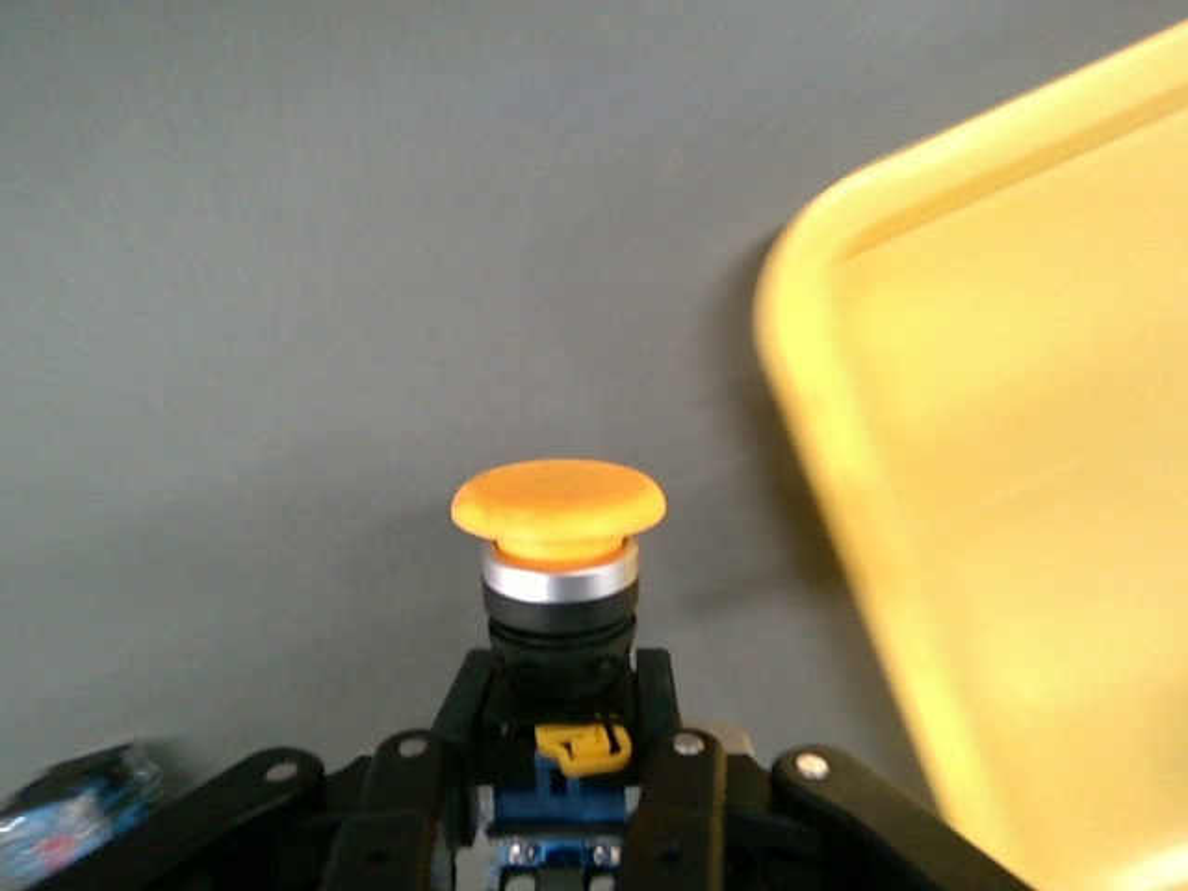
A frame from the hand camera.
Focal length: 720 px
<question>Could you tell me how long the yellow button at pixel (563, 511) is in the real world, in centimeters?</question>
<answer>4.0</answer>
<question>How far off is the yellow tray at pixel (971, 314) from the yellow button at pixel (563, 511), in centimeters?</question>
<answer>17.2</answer>
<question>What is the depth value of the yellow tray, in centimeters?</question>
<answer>23.0</answer>
